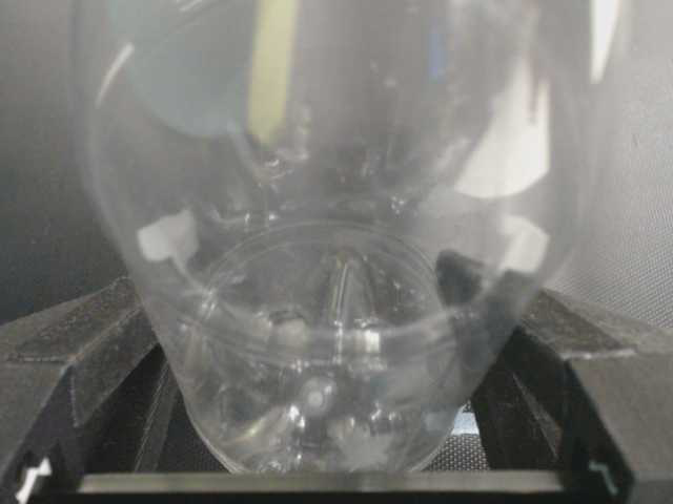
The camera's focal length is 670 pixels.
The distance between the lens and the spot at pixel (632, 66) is 0.22 m.
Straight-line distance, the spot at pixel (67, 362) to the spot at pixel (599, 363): 0.07 m.
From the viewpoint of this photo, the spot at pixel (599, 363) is 0.08 m away.
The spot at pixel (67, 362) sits 0.08 m from the camera.
